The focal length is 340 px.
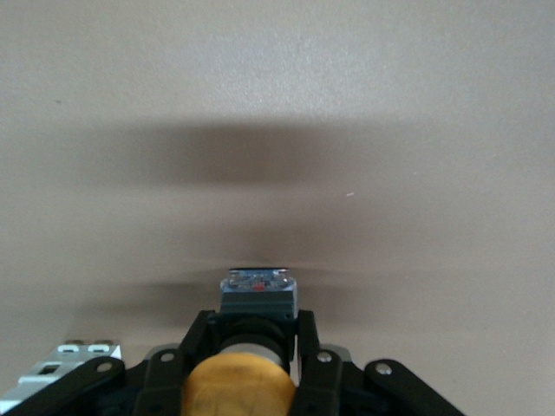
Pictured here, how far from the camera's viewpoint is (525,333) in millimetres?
190

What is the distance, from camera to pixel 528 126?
0.161 meters

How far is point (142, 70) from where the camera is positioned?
153 mm

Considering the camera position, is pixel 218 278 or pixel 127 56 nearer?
pixel 127 56

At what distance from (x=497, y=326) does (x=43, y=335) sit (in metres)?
0.257

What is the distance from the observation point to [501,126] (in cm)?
16.1

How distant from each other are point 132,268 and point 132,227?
0.023 m

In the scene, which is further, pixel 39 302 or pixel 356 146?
pixel 39 302

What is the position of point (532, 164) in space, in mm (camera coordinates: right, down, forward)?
(126, -22, 165)

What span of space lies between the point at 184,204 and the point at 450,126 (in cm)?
13.6

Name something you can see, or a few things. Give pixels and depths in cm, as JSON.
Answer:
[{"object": "yellow button", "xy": [238, 390], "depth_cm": 10.0}]

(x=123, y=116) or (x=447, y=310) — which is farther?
(x=447, y=310)

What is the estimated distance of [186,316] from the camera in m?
0.186

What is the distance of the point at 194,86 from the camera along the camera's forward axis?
0.509 feet

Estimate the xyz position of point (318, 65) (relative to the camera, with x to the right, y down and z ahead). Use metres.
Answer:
(0.018, -0.066, 0.153)

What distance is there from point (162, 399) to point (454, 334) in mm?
166

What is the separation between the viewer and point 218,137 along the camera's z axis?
161mm

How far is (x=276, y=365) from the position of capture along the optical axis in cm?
11.0
